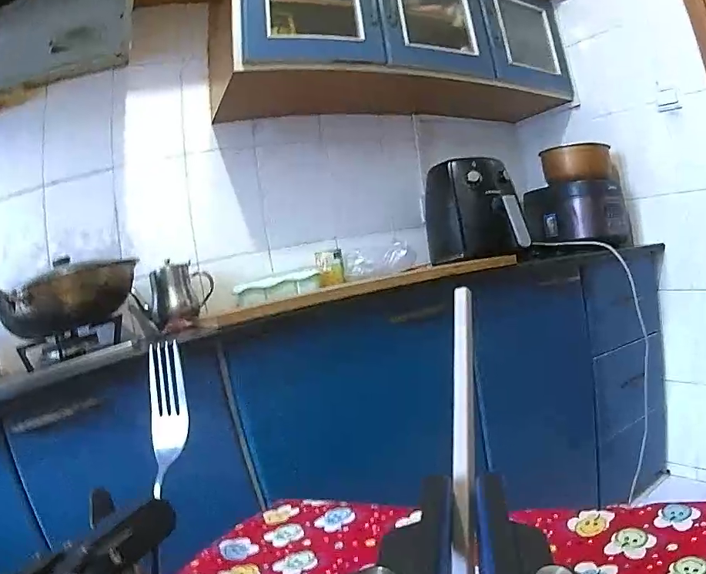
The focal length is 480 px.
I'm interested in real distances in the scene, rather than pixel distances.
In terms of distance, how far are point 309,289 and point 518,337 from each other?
0.521 meters

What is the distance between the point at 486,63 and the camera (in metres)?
1.225

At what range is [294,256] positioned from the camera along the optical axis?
1.289 metres

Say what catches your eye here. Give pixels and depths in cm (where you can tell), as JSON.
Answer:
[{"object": "white plastic utensil", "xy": [462, 388]}, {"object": "fork", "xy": [167, 404]}, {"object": "blue counter", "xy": [381, 373], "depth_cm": 81.0}]

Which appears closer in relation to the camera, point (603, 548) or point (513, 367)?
point (603, 548)

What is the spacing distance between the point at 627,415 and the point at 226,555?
1.175m

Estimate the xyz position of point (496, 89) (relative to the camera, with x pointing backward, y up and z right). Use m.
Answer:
(-1.288, 0.605, 0.393)

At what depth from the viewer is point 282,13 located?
3.235 ft

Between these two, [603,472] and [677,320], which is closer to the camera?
[603,472]

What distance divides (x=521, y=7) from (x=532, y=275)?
998 mm

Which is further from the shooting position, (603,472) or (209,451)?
(603,472)

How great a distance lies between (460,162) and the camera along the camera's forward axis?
1.185m

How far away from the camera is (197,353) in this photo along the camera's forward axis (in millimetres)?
685

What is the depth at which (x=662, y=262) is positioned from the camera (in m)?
1.210

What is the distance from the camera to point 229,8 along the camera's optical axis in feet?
3.184

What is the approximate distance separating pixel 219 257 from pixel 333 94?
0.514 metres

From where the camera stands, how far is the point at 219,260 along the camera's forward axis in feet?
3.951

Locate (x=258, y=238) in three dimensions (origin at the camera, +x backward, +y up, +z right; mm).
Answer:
(-1252, 133, -256)
